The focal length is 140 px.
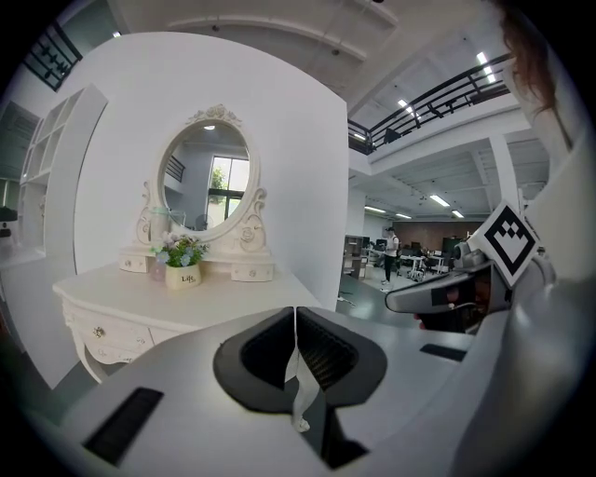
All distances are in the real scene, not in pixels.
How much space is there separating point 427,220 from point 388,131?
367.0 cm

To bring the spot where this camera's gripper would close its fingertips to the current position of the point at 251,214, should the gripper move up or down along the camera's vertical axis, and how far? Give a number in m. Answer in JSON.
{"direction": "up", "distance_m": 0.166}

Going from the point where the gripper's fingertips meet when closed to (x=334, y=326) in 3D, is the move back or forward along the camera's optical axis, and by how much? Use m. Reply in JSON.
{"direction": "back", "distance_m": 0.038}

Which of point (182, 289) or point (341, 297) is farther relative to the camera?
point (341, 297)

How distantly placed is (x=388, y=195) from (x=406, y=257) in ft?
7.488

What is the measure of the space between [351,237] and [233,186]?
358.4 cm

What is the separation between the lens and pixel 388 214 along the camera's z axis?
4.466 m

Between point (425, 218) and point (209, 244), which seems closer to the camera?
point (209, 244)

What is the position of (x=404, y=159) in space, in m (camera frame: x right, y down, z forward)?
(1.970, -1.457, 2.011)

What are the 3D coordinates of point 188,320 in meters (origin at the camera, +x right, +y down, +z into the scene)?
(-0.247, 0.187, 0.245)

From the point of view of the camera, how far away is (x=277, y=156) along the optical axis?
0.680 m

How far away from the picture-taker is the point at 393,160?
222.0cm

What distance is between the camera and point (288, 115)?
0.670 metres

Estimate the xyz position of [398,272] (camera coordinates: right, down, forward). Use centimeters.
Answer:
(357.6, 119.8, 430.1)

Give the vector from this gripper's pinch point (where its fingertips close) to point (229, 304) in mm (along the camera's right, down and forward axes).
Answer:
(-201, 133, 247)

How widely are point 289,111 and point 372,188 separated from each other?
3779 mm

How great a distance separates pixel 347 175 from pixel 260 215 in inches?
23.89

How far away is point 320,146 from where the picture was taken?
0.754m

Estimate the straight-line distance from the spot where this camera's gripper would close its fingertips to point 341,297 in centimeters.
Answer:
250.5

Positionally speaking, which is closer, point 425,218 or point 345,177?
point 345,177

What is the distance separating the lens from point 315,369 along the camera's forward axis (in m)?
0.078

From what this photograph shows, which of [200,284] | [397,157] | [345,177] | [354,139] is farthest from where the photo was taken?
[354,139]

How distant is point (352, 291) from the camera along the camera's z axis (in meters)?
2.614

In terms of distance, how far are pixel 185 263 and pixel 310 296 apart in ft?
1.377

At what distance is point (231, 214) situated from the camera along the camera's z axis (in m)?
0.595

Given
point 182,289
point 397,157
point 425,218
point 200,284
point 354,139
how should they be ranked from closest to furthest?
1. point 182,289
2. point 200,284
3. point 397,157
4. point 354,139
5. point 425,218

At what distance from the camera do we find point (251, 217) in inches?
24.99
